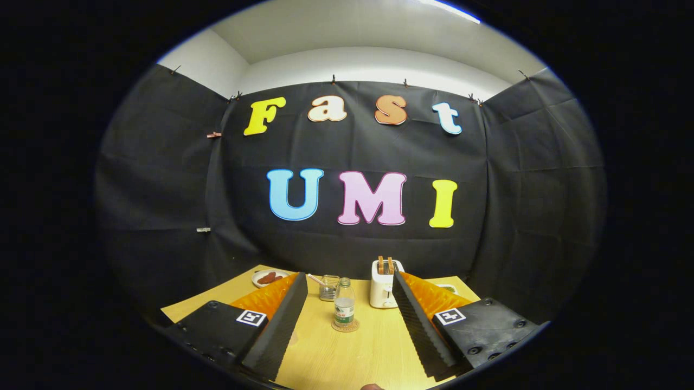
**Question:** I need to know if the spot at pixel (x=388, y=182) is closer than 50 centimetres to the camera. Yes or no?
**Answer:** No.

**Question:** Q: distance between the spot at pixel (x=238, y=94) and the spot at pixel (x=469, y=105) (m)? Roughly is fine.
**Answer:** I'd say 1.90 metres.

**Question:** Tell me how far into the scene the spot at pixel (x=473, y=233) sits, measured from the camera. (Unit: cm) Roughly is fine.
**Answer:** Close to 90 centimetres.

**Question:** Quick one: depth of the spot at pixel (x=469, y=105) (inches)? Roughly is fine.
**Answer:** I'd estimate 37 inches.

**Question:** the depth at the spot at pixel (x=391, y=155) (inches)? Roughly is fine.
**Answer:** 37 inches from the camera.

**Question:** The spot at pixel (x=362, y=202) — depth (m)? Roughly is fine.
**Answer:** About 0.92 metres from the camera.

